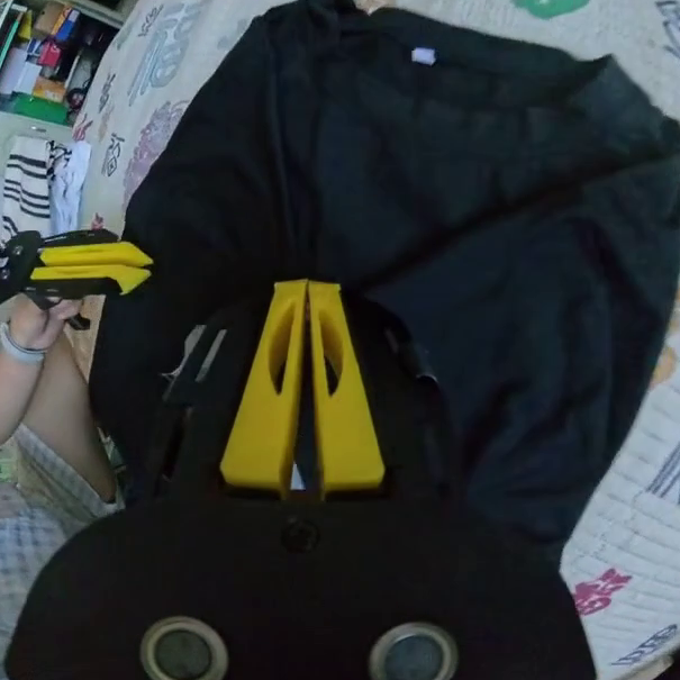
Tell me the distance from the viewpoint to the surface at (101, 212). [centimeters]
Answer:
36 centimeters
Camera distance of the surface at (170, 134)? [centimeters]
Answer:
27 centimeters
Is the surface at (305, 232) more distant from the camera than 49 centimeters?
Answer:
no
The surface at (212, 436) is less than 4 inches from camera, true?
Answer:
yes
